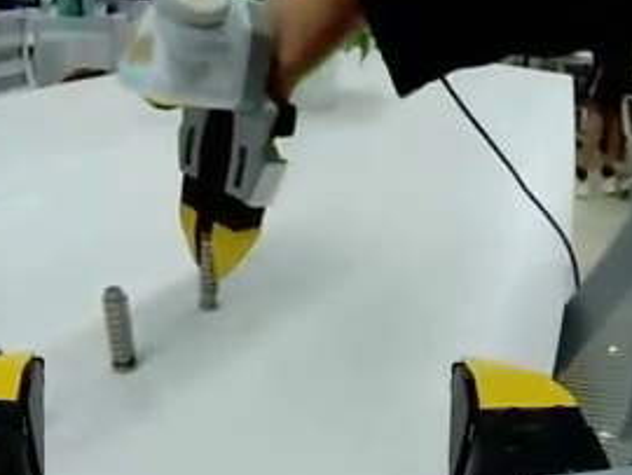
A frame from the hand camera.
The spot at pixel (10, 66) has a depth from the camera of 2.516 metres.
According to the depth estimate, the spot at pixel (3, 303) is 0.327 metres from the camera.
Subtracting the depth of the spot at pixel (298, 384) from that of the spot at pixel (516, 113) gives 0.705 metres.
